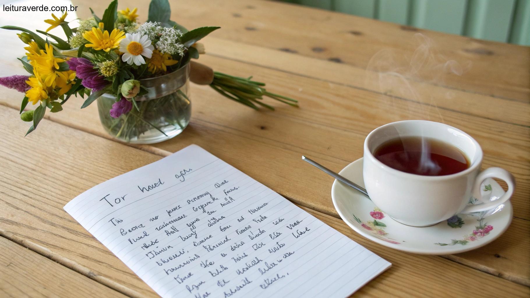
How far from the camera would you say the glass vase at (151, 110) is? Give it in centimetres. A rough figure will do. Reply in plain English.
The range from the camera to the glass vase at (151, 110) is 60 cm.
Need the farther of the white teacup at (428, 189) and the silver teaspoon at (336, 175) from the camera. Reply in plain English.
Ranking the white teacup at (428, 189) and the silver teaspoon at (336, 175) by depth, the farther comes out as the silver teaspoon.
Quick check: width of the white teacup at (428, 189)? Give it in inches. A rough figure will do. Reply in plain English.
From the image, the width of the white teacup at (428, 189) is estimated at 3 in.
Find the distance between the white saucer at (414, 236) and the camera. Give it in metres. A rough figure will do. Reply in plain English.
From the viewpoint of this photo, the white saucer at (414, 236) is 0.49 m away.
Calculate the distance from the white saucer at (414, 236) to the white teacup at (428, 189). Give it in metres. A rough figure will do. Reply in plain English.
A string stretched from the white saucer at (414, 236) to the white teacup at (428, 189) would measure 0.05 m.
